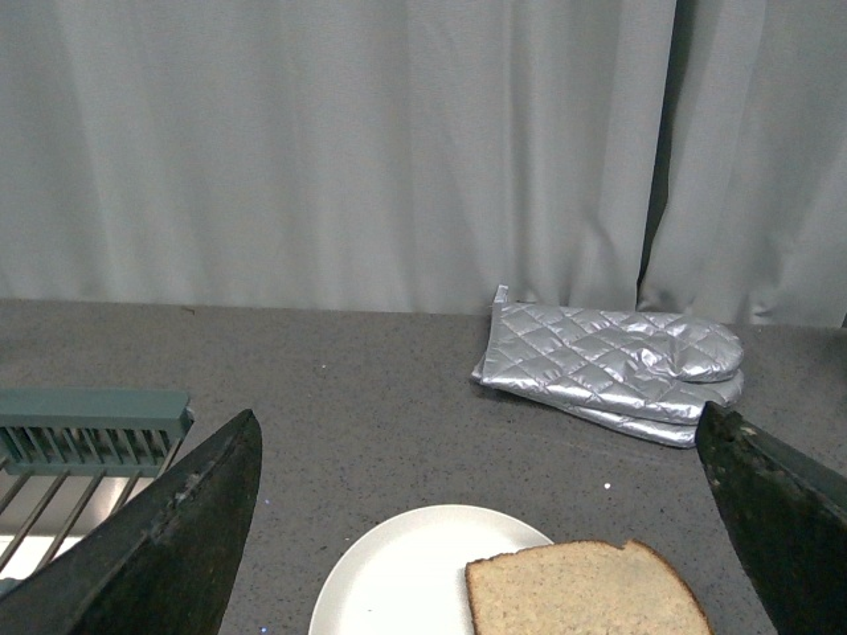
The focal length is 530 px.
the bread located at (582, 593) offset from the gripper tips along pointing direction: 4.7 inches
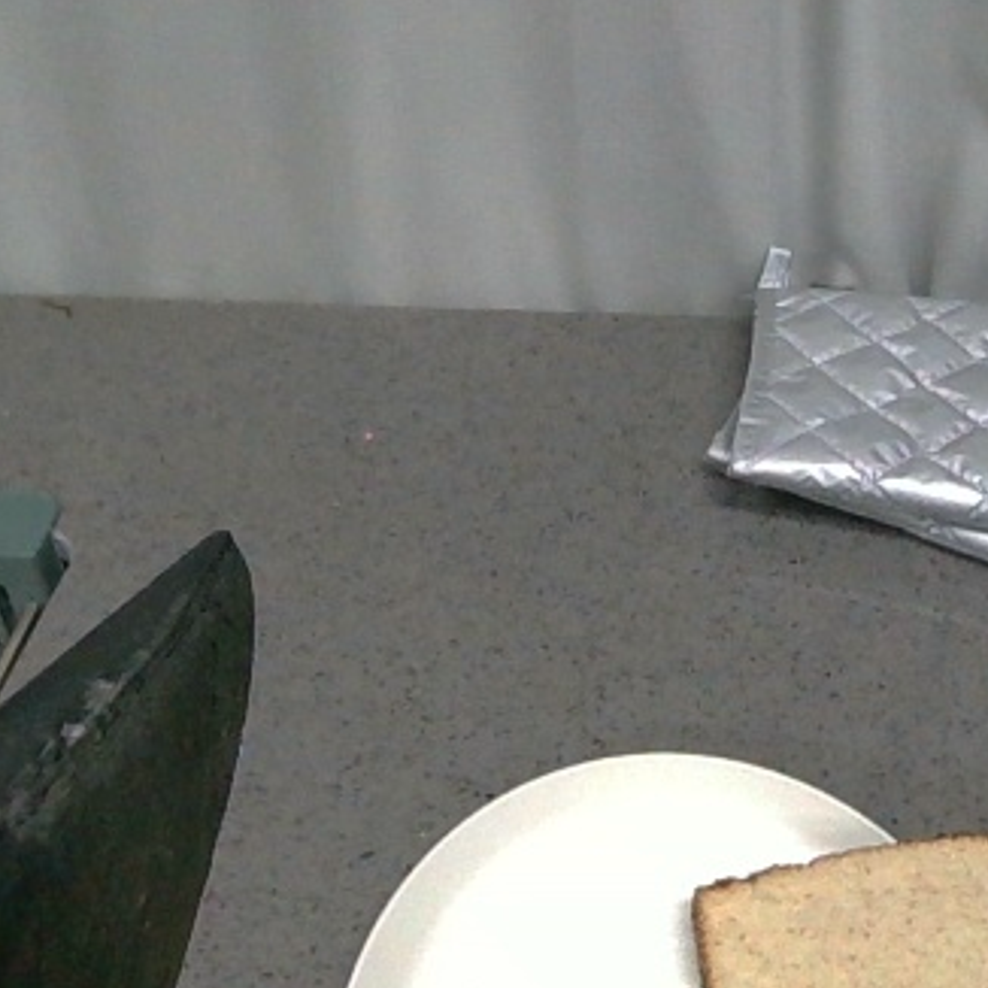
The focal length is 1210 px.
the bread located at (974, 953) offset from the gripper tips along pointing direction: 4.7 inches
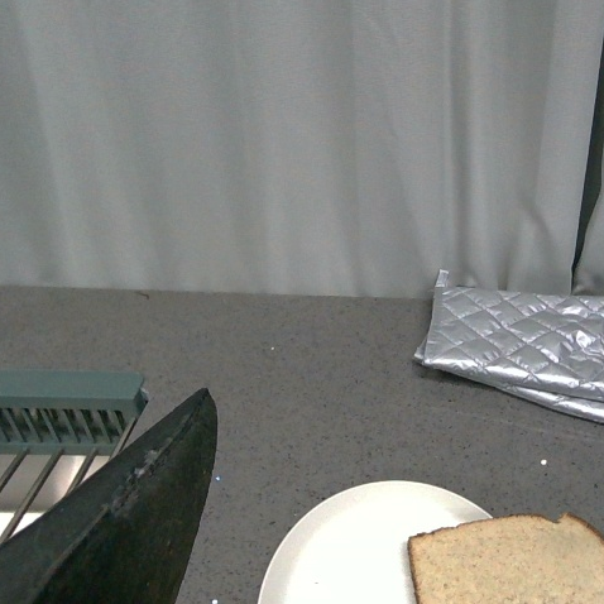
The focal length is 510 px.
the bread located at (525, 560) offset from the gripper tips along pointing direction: 4.8 inches
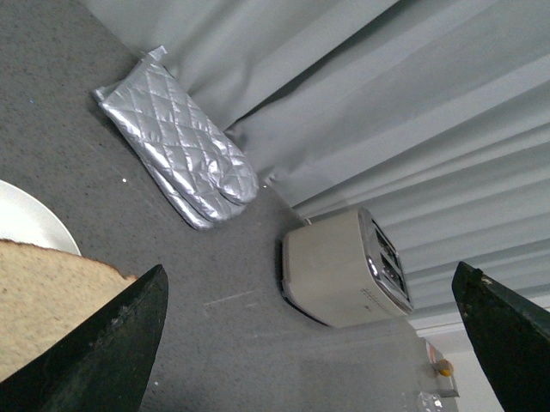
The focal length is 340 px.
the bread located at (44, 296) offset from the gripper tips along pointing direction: 4.5 inches
